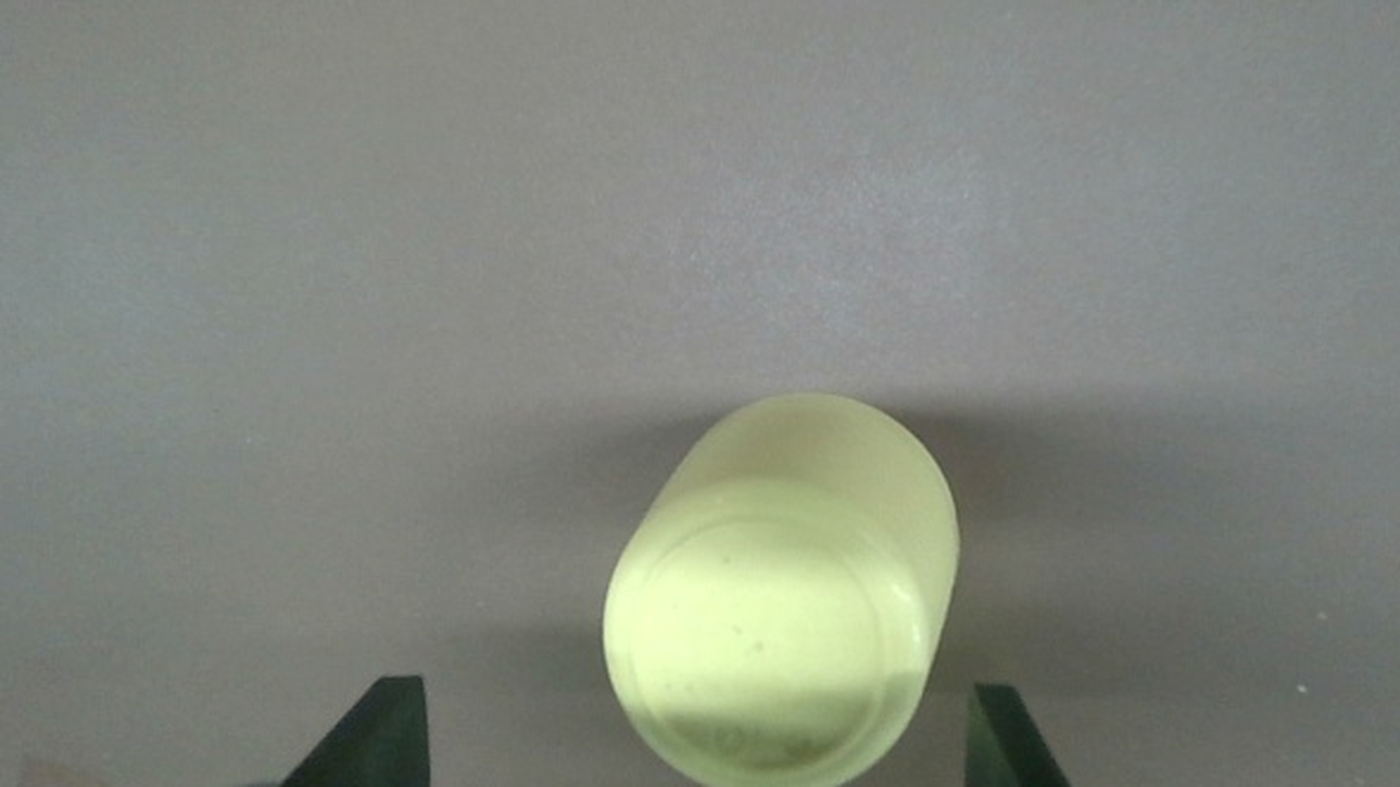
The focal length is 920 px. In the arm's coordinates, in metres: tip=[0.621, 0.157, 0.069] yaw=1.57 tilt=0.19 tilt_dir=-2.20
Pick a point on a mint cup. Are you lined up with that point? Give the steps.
Mint cup: pixel (778, 593)
Spot straight below the gripper: (706, 707)
Error right in the image: about 0.015 m
Error up in the image: about 0.023 m
Image right, in the arm's axes = (cos(yaw), sin(yaw)) = (cos(1.57), sin(1.57)) = (0.001, 1.000)
Image up, in the arm's axes = (-sin(yaw), cos(yaw)) = (-1.000, 0.001)
Move = error right * image right + error up * image up = 0.015 * (0.001, 1.000) + 0.023 * (-1.000, 0.001) = (-0.023, 0.015) m
Goal = tip + move = (0.621, 0.157) + (-0.023, 0.015) = (0.598, 0.172) m
Length of the move = sqrt((-0.023)^2 + 0.015^2) = 0.027 m
Lined up (within 0.02 m)? 0.027 >= 0.02, so no
